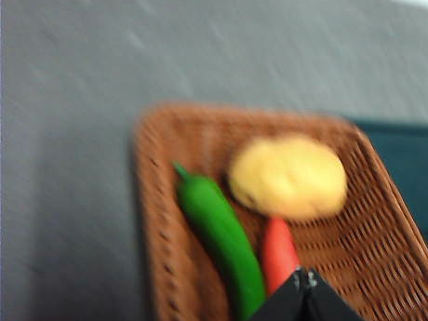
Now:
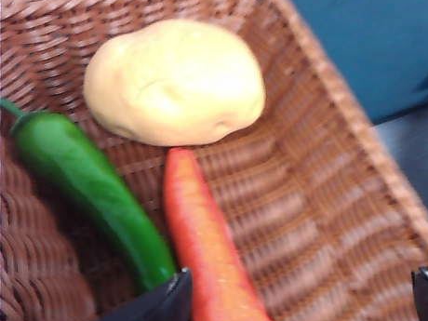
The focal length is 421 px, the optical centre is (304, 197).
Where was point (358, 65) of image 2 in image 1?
[409, 199]
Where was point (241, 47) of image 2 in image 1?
[337, 163]
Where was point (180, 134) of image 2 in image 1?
[288, 209]
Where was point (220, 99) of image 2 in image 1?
[320, 190]
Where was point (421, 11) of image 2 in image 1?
out of view
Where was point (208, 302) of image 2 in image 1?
out of view
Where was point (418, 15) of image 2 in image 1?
out of view
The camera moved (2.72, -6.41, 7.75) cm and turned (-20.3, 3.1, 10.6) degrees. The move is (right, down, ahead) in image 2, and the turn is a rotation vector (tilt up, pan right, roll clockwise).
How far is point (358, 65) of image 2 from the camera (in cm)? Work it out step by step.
Match in image 1: (409, 199)
Lens distortion: small
Without the rotation = (409, 199) rotated by (20.3, -3.1, -10.6) degrees = (376, 26)
Shift in y = 26 − 65 = -39 px
Pixels from centre = 26 − 197 = -171 px
Depth = (focal length × move down − pixels from centre × move ahead) / shift = (421 × (-6.41) − (-171) × 7.75) / (-39) = (-2698.61 − (-1325.25)) / (-39) = -1373.36 / (-39) = 35.2 cm
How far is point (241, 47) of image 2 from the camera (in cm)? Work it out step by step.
Match in image 1: (337, 163)
Lens distortion: small
Without the rotation = (337, 163) rotated by (20.3, -3.1, -10.6) degrees = (294, -2)
Shift in x = 294 − 241 = 53 px
Pixels from centre = 294 − 304 = -10 px
Depth = (focal length × move right − pixels from centre × move ahead) / shift = (421 × 2.72 − (-10) × 7.75) / 53 = (1145.12 − (-77.5)) / 53 = 1222.62 / 53 = 23.1 cm
